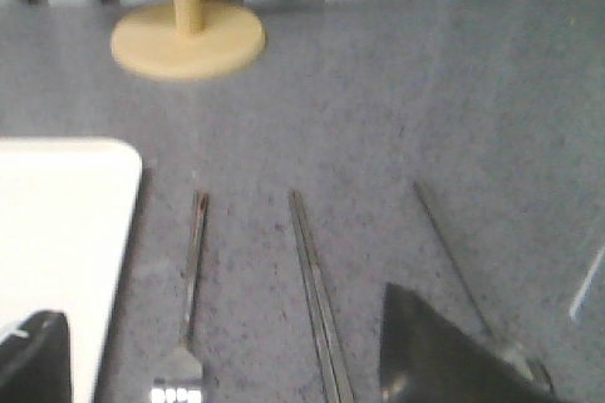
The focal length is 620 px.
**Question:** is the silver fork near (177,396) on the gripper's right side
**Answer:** Nope

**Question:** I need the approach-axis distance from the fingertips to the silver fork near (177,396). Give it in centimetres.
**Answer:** 15.7

